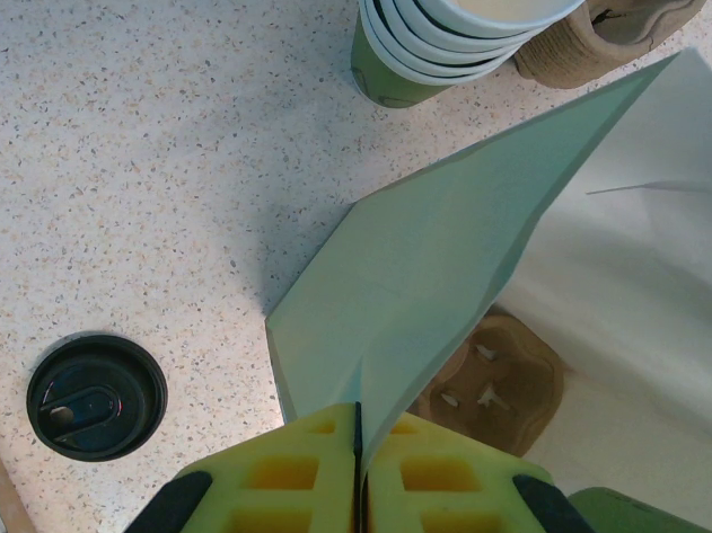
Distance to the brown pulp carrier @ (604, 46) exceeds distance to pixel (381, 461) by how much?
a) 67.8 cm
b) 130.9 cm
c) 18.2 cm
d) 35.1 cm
c
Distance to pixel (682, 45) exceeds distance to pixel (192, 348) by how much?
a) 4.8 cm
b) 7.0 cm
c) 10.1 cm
a
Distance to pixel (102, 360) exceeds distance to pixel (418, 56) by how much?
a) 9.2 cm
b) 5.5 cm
a
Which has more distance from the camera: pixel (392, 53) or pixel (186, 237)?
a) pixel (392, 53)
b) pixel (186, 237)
b
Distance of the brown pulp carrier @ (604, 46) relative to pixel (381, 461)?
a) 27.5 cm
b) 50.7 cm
a
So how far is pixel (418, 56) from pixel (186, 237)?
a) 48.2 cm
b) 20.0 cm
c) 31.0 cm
b
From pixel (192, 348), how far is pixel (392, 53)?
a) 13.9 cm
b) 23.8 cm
b
